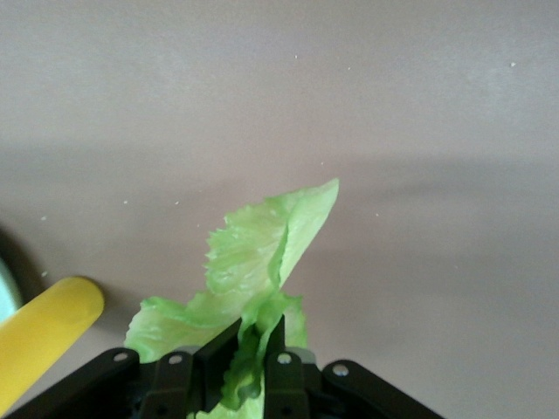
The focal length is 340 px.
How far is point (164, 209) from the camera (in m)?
0.281
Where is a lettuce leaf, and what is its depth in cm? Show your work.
Position in the image: (253, 255)
Endpoints: (208, 241), (306, 336)
Apparent size = √((306 - 208)² + (336 - 241)²) = 136 px
Physical size ≈ 6.1 cm
Distance from the camera = focal length × physical size / apparent size = 340 × 6.1 / 136 = 15.2 cm
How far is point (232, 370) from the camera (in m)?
0.125
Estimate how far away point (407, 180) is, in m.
0.270
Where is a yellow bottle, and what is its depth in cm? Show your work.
Position in the image: (41, 331)
Endpoints: (13, 315), (57, 359)
Apparent size = √((57 - 13)² + (359 - 315)²) = 62 px
Physical size ≈ 4.3 cm
Distance from the camera = focal length × physical size / apparent size = 340 × 4.3 / 62 = 23.6 cm
